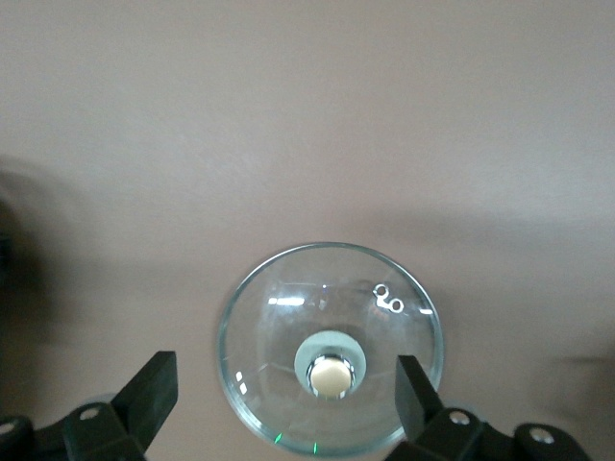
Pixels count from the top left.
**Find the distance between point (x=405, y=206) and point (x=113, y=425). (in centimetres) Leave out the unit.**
33.3

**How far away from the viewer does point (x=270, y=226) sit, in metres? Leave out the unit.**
0.390

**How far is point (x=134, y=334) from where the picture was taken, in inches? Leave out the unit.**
16.0

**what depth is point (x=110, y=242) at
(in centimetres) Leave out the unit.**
39.6

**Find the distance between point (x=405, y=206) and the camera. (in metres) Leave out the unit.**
0.385

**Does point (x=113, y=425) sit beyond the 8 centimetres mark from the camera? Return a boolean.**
True

